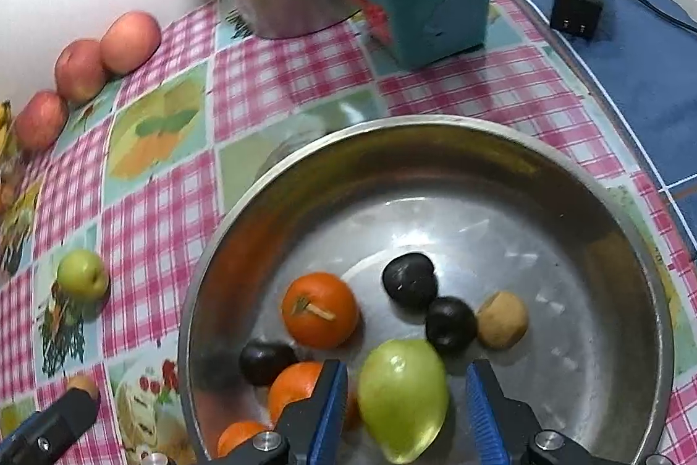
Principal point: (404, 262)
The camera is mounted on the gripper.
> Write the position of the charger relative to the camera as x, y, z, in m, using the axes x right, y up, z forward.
(0.125, 0.193, 0.199)
